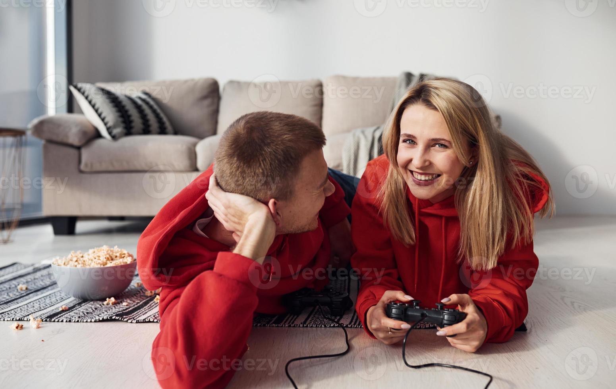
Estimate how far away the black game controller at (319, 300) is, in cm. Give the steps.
Opposite edges: (282, 298), (352, 304)
Real size ≈ 18.6 cm
Size in the image = √((352 − 282)² + (304 − 298)²) = 70 px
Focal length ≈ 480 px
Distance from the camera = focal length × real size / size in the image = 480 × 18.6 / 70 = 127.5 cm
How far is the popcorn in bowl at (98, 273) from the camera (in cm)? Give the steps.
Opposite edges: (54, 278), (136, 263)
Real size ≈ 24.2 cm
Size in the image = √((136 − 54)² + (278 − 263)²) = 83 px
Distance from the camera = focal length × real size / size in the image = 480 × 24.2 / 83 = 140.0 cm
